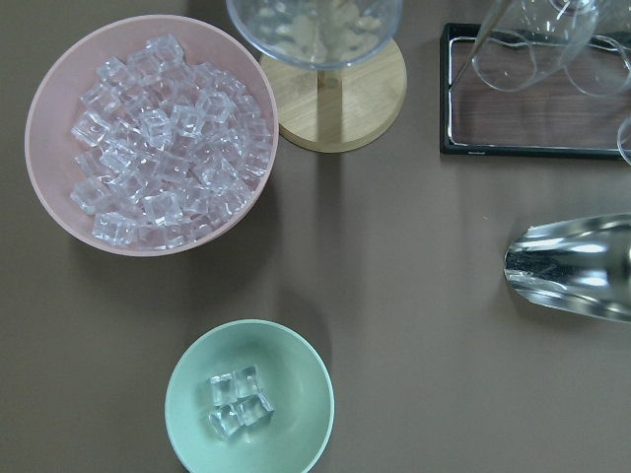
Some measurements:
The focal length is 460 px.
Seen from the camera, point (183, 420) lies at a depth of 38.5 cm.
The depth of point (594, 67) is 46.3 cm.
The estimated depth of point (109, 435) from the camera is 41.5 cm.
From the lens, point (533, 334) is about 42.7 cm away.
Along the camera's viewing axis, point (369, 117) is 44.9 cm out.
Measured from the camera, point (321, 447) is 36.4 cm away.
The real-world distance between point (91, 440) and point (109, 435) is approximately 1.7 cm.
